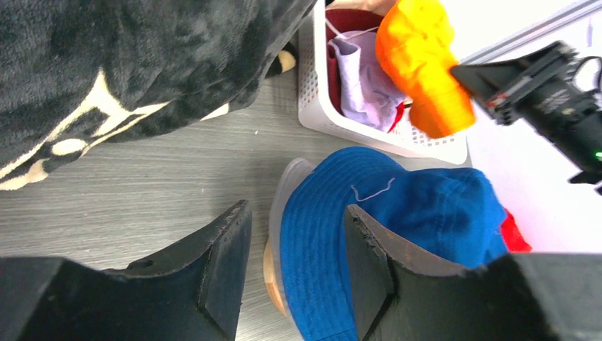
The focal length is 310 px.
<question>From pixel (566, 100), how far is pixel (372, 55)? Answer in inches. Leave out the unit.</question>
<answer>10.6</answer>
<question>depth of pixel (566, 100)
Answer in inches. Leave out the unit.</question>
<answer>13.0</answer>
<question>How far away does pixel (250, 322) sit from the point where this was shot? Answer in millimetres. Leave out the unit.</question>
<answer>365</answer>
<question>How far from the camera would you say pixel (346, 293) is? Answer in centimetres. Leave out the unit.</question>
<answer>24.6</answer>
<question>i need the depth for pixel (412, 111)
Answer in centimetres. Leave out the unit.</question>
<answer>45.6</answer>
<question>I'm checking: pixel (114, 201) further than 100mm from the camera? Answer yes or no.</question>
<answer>Yes.</answer>
